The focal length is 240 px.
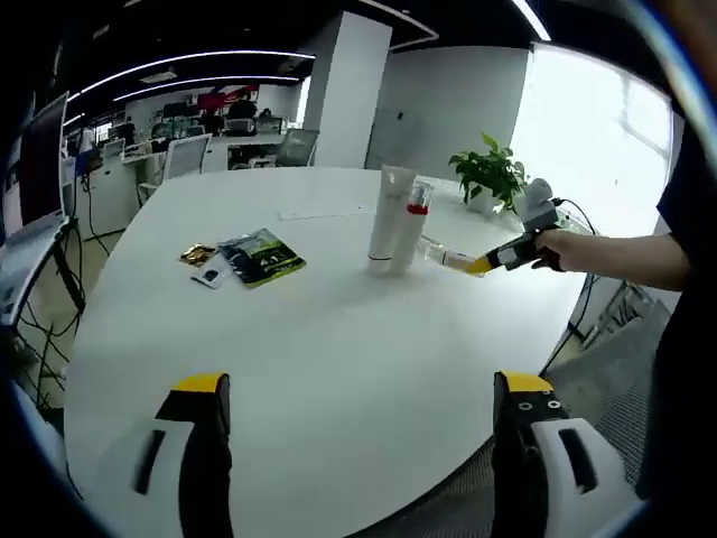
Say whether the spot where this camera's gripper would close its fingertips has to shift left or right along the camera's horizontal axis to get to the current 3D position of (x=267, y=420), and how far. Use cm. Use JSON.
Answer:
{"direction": "left", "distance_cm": 9.1}

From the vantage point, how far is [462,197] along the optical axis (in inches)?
45.28

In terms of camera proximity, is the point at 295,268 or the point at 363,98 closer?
the point at 295,268

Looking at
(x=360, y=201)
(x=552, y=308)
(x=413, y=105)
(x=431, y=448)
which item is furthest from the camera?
(x=413, y=105)

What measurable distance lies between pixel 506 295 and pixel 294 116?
6.00 m

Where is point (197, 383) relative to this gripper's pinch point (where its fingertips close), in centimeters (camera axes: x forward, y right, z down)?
(-4.7, -7.2, 0.1)

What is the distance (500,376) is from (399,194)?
11.76 inches

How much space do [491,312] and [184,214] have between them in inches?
29.52

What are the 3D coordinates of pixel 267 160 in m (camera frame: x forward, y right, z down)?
(2.094, -0.977, -1.095)

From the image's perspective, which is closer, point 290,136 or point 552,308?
point 552,308

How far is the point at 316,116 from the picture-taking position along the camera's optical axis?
2.45 meters

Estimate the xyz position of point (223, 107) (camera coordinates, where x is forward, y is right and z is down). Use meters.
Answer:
(3.301, -2.805, -3.238)

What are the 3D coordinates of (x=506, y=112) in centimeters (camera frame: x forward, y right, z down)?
(179.7, 155.8, -168.9)

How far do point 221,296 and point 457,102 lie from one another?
3.19 metres

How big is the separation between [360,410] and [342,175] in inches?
38.35

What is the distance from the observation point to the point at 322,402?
8.37 inches

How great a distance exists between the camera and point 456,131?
239.6cm

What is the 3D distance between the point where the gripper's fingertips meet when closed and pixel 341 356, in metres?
0.15

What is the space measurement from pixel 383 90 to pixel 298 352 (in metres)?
4.28

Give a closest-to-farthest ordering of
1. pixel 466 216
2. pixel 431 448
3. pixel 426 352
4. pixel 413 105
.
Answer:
1. pixel 431 448
2. pixel 426 352
3. pixel 466 216
4. pixel 413 105

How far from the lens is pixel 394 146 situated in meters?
3.21

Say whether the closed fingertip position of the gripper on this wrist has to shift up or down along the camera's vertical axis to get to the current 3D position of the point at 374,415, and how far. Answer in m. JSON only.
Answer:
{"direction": "down", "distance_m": 0.101}

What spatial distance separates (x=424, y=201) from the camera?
37.2 centimetres

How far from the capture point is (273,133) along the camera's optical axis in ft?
10.72

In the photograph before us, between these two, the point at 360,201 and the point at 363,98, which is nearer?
the point at 360,201

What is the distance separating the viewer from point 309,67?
4.09 m

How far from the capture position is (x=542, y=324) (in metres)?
0.38
